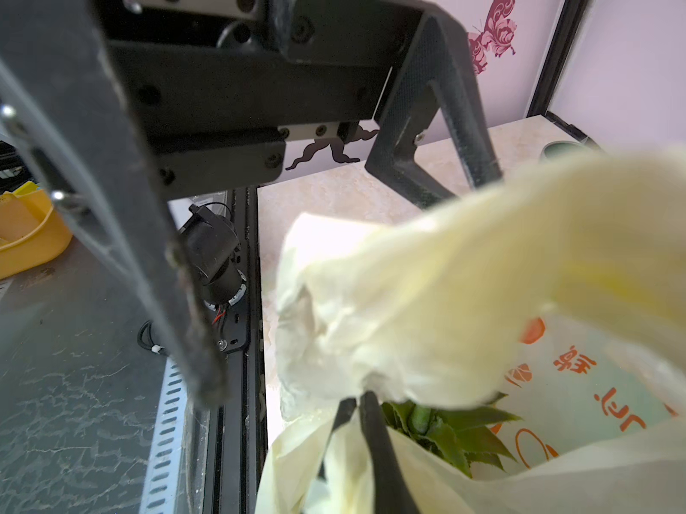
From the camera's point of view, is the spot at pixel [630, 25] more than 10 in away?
Yes
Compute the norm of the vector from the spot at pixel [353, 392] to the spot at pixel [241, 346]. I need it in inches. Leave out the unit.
14.3
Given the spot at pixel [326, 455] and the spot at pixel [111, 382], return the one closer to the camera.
spot at pixel [326, 455]
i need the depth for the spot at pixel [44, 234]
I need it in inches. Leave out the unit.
22.5
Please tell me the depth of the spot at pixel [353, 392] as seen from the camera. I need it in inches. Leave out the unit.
4.0
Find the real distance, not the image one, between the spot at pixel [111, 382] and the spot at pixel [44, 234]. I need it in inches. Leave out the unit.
13.5
